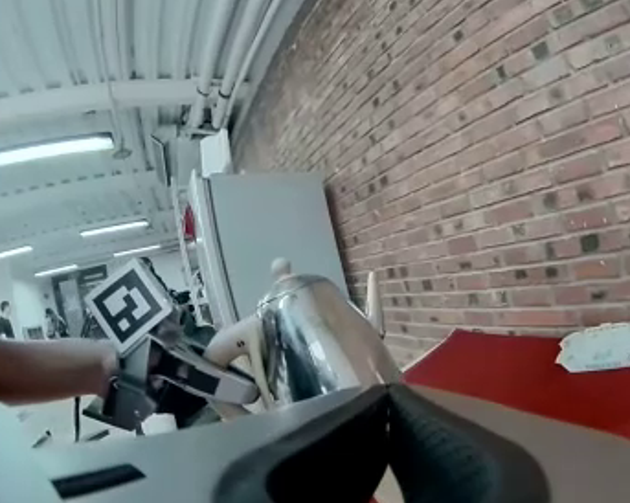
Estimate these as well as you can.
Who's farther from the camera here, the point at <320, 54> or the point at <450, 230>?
the point at <320, 54>
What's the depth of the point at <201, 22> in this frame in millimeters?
Depth: 1703 mm.
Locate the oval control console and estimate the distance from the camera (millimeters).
I don't see the oval control console anywhere in the frame.
